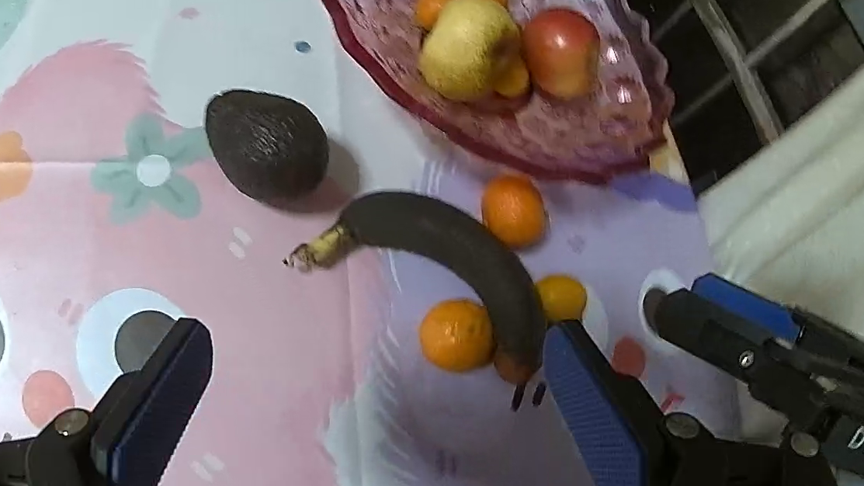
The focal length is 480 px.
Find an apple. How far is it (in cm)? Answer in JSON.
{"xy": [562, 51], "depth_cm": 30.4}
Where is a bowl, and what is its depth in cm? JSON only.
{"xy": [624, 147], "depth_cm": 28.7}
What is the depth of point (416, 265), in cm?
28.1
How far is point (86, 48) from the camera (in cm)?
28.3
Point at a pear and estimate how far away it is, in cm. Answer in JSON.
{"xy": [466, 47], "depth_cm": 27.5}
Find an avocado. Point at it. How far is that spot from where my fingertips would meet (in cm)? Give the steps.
Where the fingertips would meet: pixel (371, 323), depth ≈ 13.1 cm
Avocado: pixel (267, 147), depth ≈ 23.3 cm
Ahead = object depth − fingertip depth = 23.3 − 13.1 = 10.2 cm
Right of the fingertips ≈ -5.2 cm
Down from the fingertips ≈ -6.1 cm
Distance = √(ahead² + right² + down²) = √(10.2² + (-5.2)² + (-6.1)²) = 13.0 cm
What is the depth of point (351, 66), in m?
0.33
